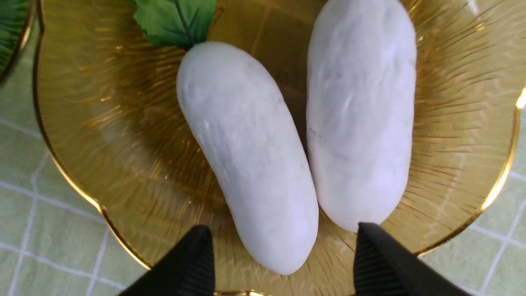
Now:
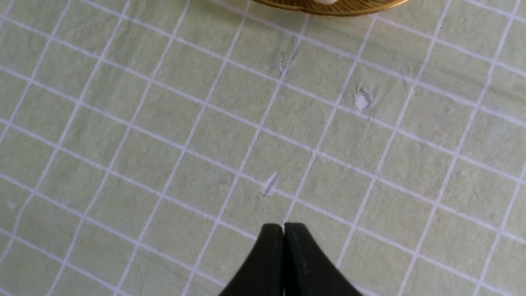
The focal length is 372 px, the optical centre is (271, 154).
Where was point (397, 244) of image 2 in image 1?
out of view
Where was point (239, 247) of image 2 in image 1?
out of view
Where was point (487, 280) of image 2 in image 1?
out of view
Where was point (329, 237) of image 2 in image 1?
out of view
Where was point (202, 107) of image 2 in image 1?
out of view
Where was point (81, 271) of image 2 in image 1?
out of view
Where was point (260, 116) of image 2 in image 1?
out of view
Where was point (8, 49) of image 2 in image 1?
out of view
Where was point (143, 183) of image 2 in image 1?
out of view
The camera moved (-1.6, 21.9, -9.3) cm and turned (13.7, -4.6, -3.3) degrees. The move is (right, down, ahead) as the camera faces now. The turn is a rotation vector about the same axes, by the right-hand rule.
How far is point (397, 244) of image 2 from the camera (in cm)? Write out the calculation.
Same point in image 1: out of view, so can't triangulate
Depth ≈ 28.4 cm
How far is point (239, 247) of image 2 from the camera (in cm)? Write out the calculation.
Same point in image 1: out of view, so can't triangulate
Depth ≈ 29.1 cm
